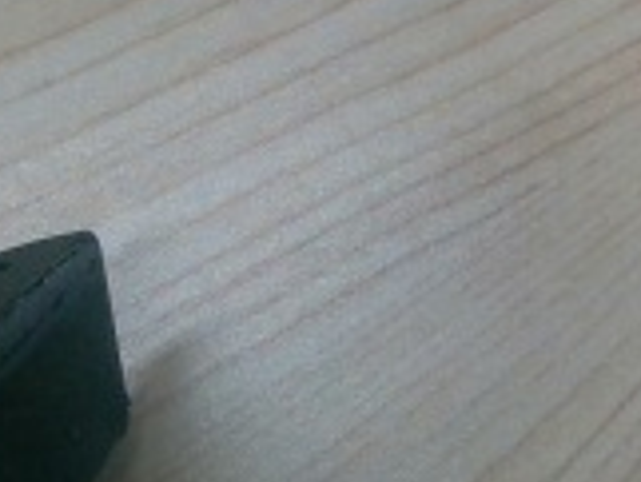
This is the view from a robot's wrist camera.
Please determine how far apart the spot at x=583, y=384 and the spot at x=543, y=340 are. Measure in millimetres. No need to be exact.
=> 7 millimetres
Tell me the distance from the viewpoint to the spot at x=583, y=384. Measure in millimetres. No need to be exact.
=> 96 millimetres
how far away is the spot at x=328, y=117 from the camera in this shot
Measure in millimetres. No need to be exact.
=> 116 millimetres
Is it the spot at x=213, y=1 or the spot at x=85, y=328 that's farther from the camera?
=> The spot at x=213, y=1
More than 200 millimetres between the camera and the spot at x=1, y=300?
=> No
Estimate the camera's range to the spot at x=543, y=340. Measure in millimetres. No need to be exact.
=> 99 millimetres
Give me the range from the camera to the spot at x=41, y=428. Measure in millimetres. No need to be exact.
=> 77 millimetres
